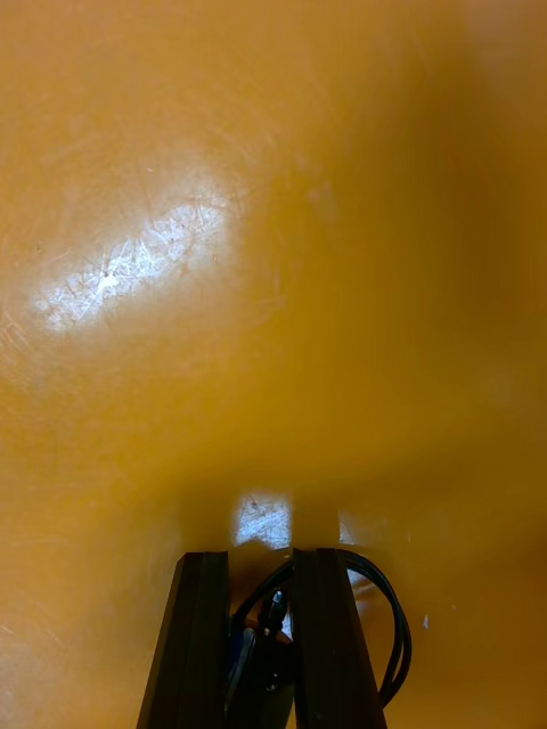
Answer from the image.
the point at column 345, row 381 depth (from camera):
3.5 in
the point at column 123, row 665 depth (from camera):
4.3 in
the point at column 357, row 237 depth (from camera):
3.2 in
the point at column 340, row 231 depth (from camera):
3.2 in
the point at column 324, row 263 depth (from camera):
3.3 in
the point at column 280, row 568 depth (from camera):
3.9 in
